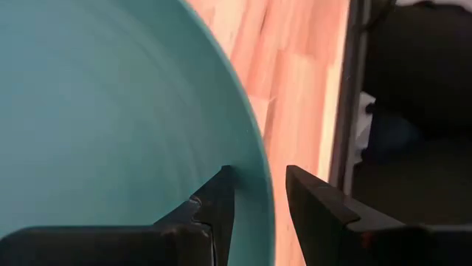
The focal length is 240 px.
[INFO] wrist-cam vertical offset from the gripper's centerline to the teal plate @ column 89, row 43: 5.8 cm up.
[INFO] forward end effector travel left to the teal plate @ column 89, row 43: 2.7 cm.
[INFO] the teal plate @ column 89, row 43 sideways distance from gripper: 8.3 cm left.
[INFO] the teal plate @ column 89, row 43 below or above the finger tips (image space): Above.
